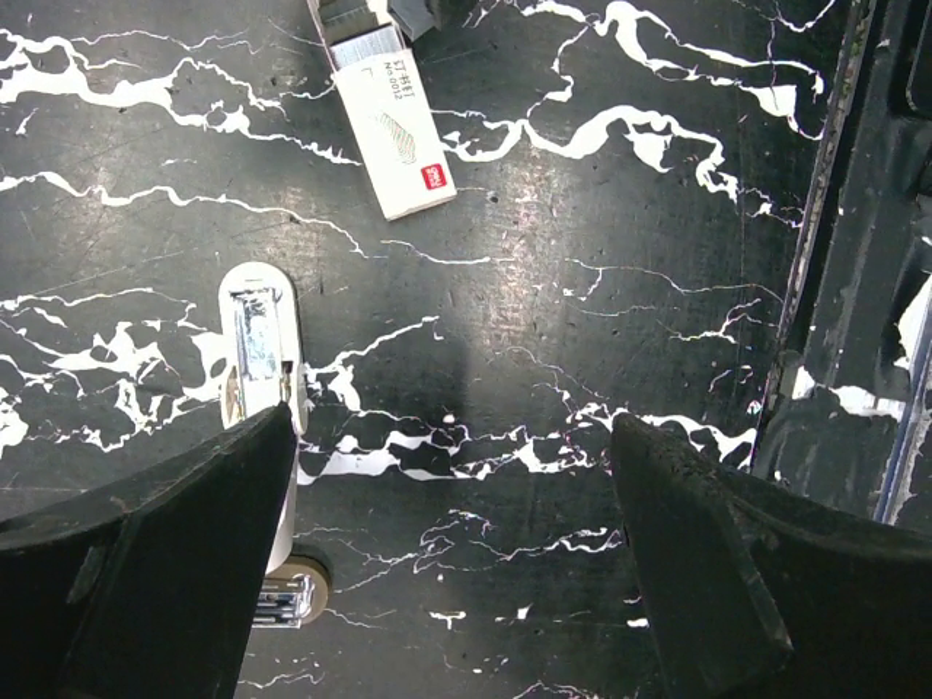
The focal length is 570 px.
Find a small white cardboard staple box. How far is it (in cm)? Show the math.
Position in the image: (376, 79)
Endpoints: (346, 111), (421, 86)
Span in the image = sqrt((421 - 346)^2 + (111 - 86)^2) = 79 px
Actual span: about 2.8 cm
Depth = focal length * actual span / span in the image = 570 * 2.8 / 79 = 20.2 cm
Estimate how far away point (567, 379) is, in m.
0.247
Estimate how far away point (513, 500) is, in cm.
25.1
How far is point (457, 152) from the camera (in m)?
0.227
